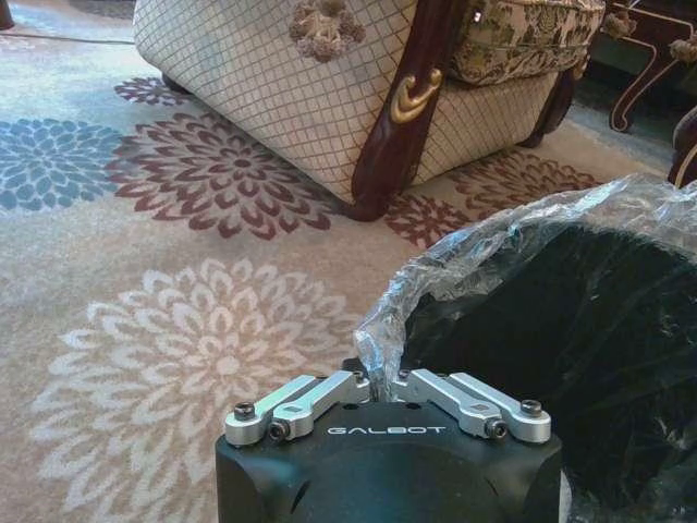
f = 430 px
What distance is there between pixel (132, 145) and pixel (447, 172), in mm?
791 mm.
Can you estimate how far pixel (633, 136) is from pixel (221, 77), in mm?
1651 mm.
Relative to pixel (447, 73), how far back does pixel (221, 77) sit, in mm?
143 mm.
does pixel (633, 136) sit further than 910 mm away from the lens
Reply YES or NO.
YES.
